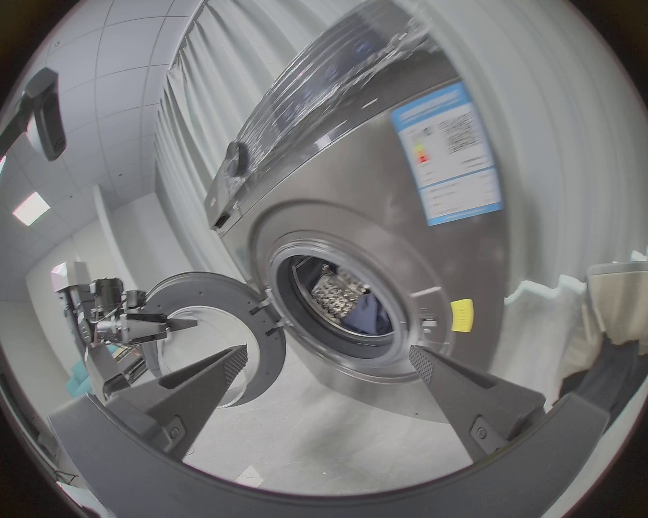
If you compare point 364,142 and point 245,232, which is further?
point 245,232

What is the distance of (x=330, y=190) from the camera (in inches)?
7.83

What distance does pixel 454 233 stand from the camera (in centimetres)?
14.5

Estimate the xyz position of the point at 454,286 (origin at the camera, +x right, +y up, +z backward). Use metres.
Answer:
(0.146, -0.032, -0.168)

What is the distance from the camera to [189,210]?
1.70 metres

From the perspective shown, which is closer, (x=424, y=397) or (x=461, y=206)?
(x=461, y=206)

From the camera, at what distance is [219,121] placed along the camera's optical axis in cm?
93.6

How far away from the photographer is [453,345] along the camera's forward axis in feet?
0.67

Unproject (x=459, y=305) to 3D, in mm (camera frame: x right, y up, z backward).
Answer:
(159, -56, -173)

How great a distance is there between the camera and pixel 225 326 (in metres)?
0.41

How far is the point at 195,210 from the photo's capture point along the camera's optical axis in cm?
157.8

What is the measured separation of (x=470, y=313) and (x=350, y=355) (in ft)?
1.02

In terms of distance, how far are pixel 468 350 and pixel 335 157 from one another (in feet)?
1.02

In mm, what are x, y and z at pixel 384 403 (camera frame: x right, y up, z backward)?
(186, -452, -429)

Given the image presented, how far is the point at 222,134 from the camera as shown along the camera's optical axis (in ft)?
3.21

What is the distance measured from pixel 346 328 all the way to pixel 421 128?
49.6cm

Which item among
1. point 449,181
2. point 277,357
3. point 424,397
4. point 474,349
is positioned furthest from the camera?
point 277,357

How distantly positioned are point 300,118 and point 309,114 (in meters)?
0.01

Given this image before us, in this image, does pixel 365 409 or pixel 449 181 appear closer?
pixel 449 181

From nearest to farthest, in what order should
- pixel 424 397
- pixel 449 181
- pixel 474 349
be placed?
pixel 449 181 → pixel 474 349 → pixel 424 397

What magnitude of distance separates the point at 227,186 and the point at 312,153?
0.726ft

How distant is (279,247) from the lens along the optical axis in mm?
328

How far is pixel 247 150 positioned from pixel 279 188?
8.8 centimetres
